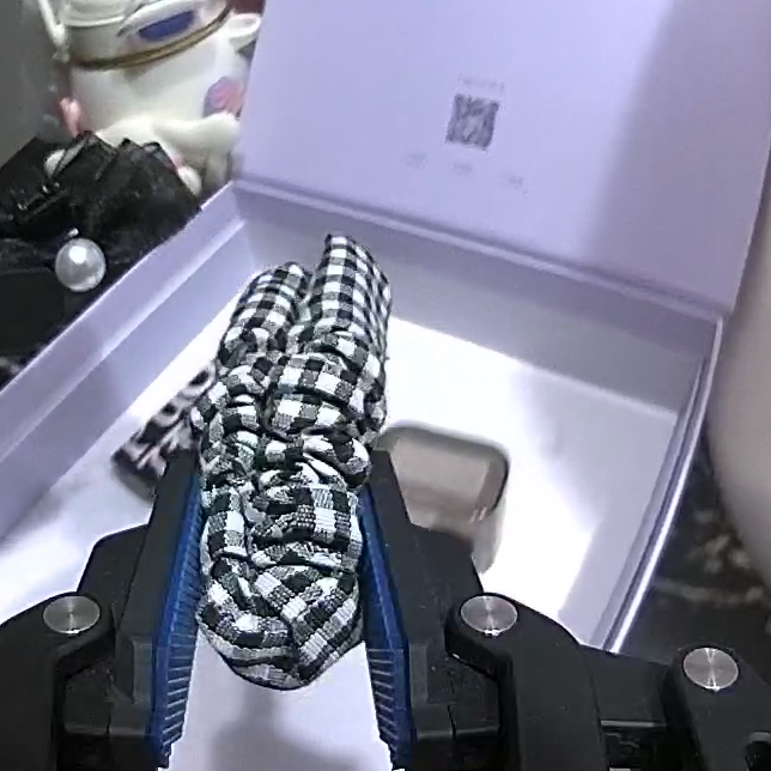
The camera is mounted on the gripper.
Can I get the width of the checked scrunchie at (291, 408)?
2.7 centimetres or so.
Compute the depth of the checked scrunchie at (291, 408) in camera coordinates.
I'd estimate 11.8 centimetres.
